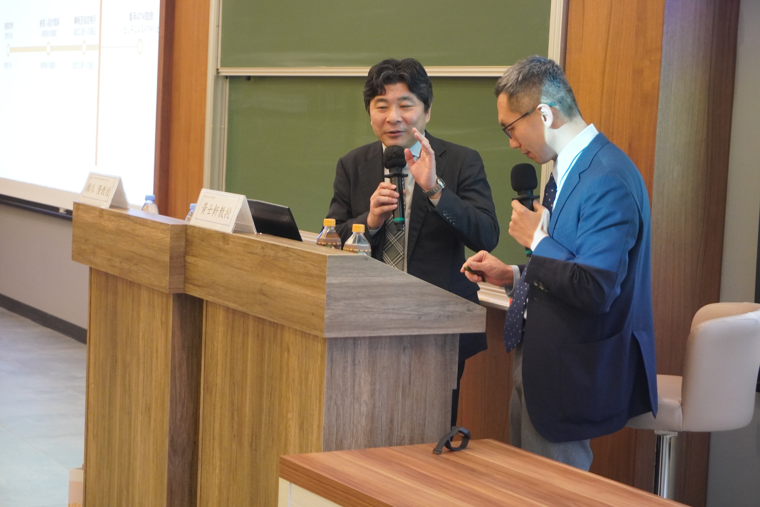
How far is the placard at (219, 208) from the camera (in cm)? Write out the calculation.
Edge pixels: (189, 221), (256, 232)
Physical span ≈ 19.5 cm
Span in the image = √((256 - 189)² + (232 - 221)²) = 68 px
Focal length ≈ 1580 px
Depth = focal length · physical span / span in the image = 1580 · 19.5 / 68 = 453.1 cm
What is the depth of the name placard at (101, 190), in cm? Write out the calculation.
Edge pixels: (79, 198), (126, 198)
Physical span ≈ 15.8 cm
Span in the image = 126 - 79 = 47 px
Depth = focal length · physical span / span in the image = 1580 · 15.8 / 47 = 531.1 cm
